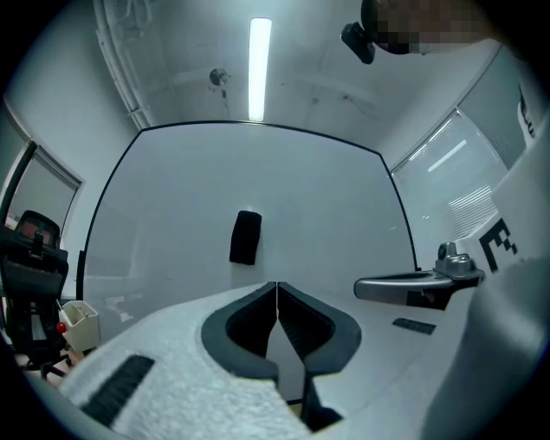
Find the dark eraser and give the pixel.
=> (245, 238)
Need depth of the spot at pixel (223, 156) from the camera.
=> approx. 357 mm
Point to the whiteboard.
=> (336, 207)
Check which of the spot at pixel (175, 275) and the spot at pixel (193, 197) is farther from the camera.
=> the spot at pixel (193, 197)
